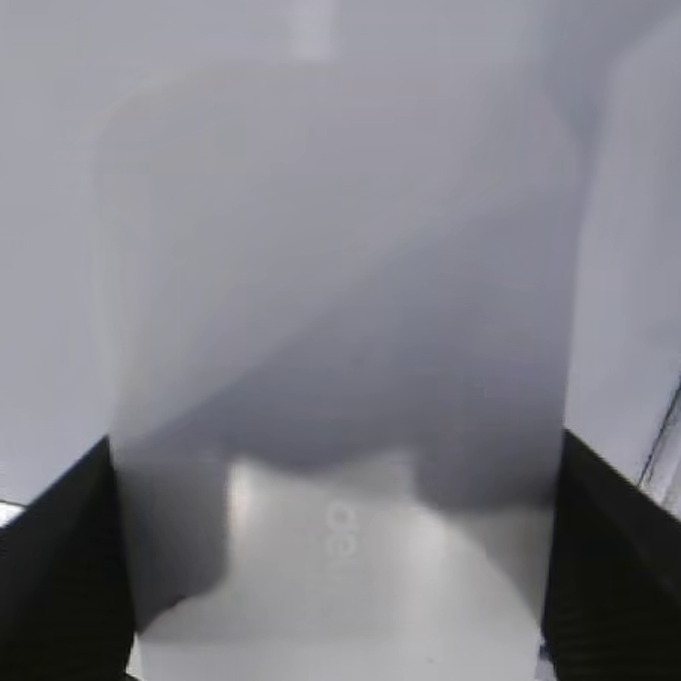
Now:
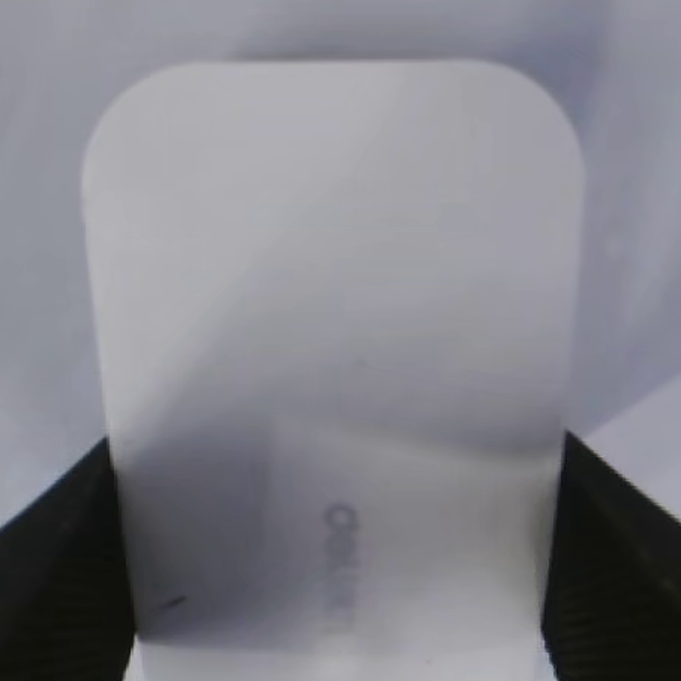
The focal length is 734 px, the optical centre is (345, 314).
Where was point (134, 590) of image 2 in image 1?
on the gripper
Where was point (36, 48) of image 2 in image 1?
out of view
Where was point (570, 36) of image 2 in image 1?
out of view
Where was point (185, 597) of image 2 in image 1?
moved
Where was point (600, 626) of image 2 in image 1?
on the gripper
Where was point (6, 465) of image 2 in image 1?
out of view
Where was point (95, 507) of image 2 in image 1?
on the gripper
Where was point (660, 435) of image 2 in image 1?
out of view
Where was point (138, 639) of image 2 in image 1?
on the gripper
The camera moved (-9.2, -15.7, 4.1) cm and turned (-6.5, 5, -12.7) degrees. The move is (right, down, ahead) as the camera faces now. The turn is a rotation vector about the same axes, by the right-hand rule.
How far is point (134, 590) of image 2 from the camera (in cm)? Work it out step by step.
Match in image 1: it moves with the camera, so can't triangulate
Depth ≈ 10.5 cm
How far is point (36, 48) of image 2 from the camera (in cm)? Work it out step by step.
Match in image 1: out of view, so can't triangulate
Depth ≈ 11.8 cm
